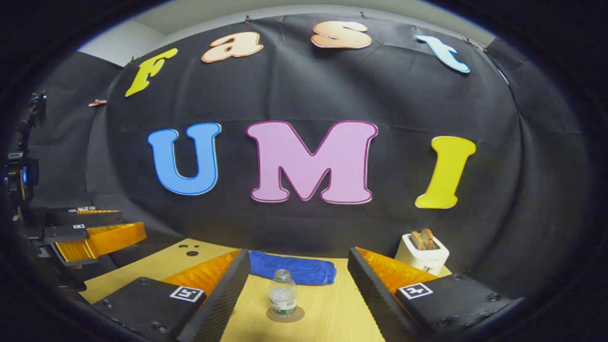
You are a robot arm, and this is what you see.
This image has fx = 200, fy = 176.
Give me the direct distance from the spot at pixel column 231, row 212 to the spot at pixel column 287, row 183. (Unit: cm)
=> 24.7 centimetres
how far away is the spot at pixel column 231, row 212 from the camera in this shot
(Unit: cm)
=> 67.9 centimetres
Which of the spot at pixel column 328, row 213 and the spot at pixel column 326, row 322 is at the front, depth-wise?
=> the spot at pixel column 326, row 322
